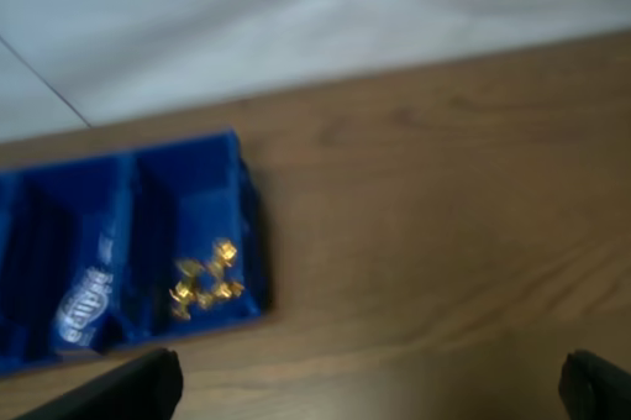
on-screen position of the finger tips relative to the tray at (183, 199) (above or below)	Below.
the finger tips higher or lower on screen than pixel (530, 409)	Higher.
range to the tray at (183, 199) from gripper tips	39.0cm.
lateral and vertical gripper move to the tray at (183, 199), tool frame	21.1cm left and 10.4cm down.
